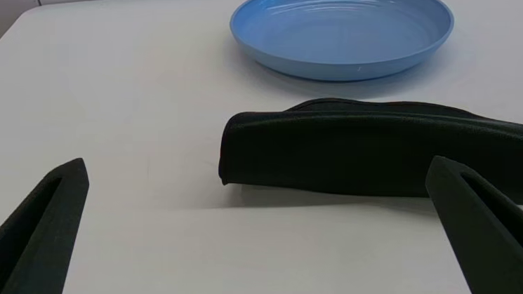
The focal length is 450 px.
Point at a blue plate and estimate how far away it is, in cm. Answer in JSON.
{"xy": [342, 30], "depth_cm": 44.6}
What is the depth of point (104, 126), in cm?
36.3
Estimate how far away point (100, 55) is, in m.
0.46
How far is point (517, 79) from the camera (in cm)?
36.4
